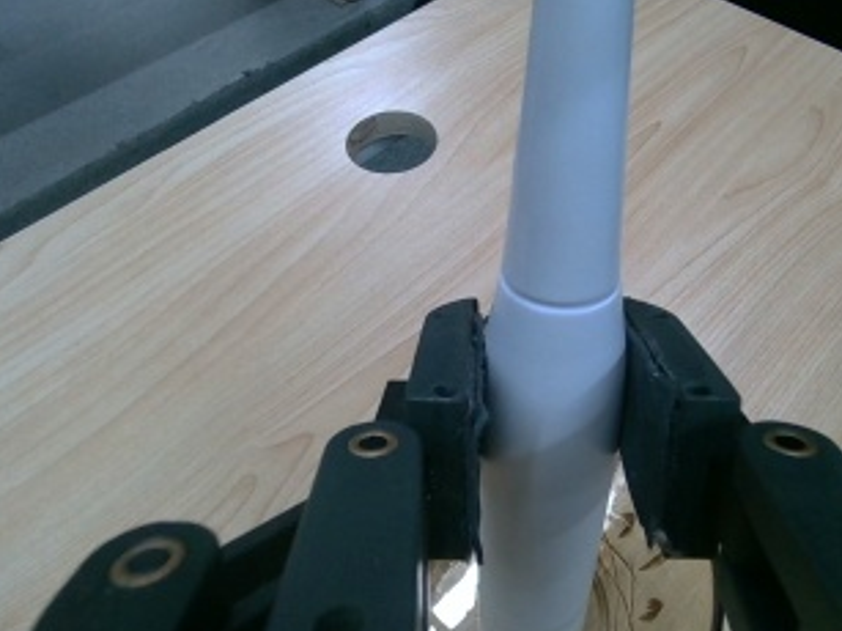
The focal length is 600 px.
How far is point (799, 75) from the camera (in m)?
0.357
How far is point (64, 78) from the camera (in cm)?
128.4
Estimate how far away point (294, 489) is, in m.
0.222
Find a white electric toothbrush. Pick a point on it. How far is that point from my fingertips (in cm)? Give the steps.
Where the fingertips would meet: at (536, 355), depth ≈ 11.4 cm
White electric toothbrush: at (555, 336), depth ≈ 8.7 cm
Ahead = object depth - fingertip depth = 8.7 - 11.4 = -2.7 cm
Right of the fingertips ≈ 0.1 cm
Down from the fingertips ≈ -0.4 cm
Straight-line distance = sqrt(ahead^2 + right^2 + down^2) = sqrt((-2.7)^2 + 0.1^2 + (-0.4)^2) = 2.7 cm
